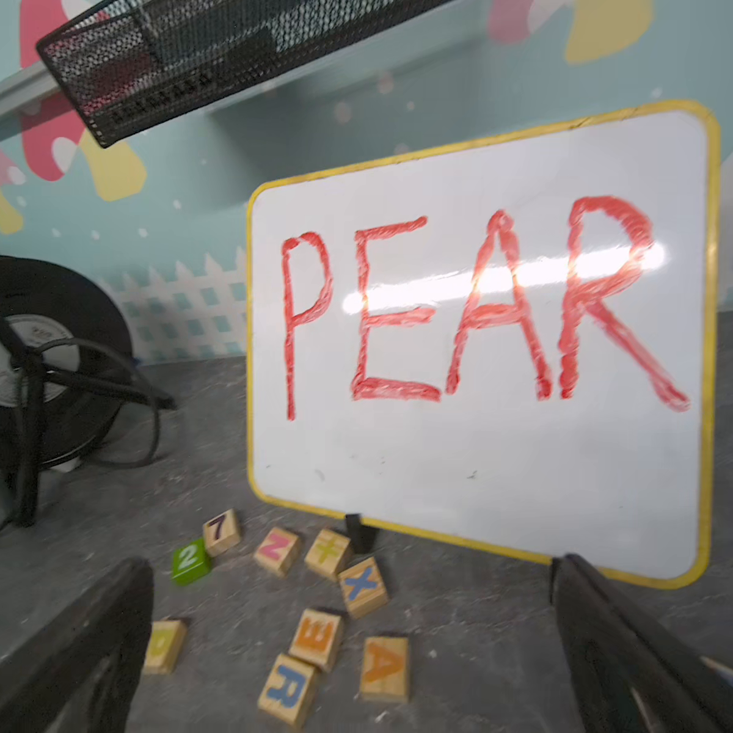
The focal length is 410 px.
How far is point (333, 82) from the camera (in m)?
0.474
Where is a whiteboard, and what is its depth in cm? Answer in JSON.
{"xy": [451, 446], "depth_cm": 31.1}
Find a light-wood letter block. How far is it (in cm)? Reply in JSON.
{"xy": [317, 639], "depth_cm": 29.1}
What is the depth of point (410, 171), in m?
0.319
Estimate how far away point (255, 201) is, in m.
0.388
